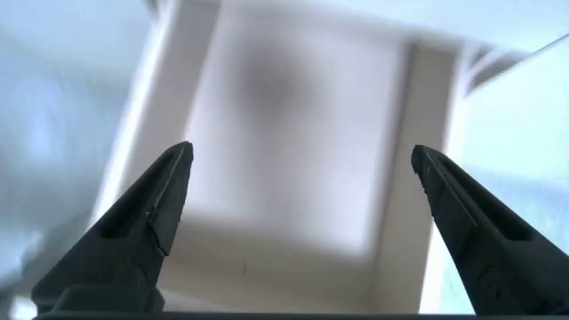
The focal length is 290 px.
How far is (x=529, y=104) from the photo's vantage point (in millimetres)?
364

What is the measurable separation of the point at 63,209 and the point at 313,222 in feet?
2.38

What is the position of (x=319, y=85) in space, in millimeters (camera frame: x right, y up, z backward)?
(59, 121, -483)

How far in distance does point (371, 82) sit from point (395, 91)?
0.04m

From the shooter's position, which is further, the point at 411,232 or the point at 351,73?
the point at 351,73

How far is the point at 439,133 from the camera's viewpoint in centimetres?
32.2

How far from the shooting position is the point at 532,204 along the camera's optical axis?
79.4cm

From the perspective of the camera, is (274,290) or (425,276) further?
(274,290)

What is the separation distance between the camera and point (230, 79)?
0.48 m

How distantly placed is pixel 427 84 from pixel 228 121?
0.29m

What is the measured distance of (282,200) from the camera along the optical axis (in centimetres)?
45.3

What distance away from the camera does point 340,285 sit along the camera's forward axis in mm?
432

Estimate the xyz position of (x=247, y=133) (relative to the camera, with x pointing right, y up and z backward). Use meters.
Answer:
(-0.058, 0.040, -0.468)

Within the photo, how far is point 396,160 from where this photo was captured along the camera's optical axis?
42.5 cm

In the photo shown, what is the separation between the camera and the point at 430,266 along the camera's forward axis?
294mm

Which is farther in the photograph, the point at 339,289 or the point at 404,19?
the point at 339,289

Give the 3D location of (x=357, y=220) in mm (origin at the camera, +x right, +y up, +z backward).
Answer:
(114, -96, -449)

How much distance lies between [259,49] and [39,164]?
0.73 meters

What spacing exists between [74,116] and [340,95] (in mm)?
770

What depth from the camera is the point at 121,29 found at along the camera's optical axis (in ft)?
1.15

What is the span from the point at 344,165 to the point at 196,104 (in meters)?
0.25
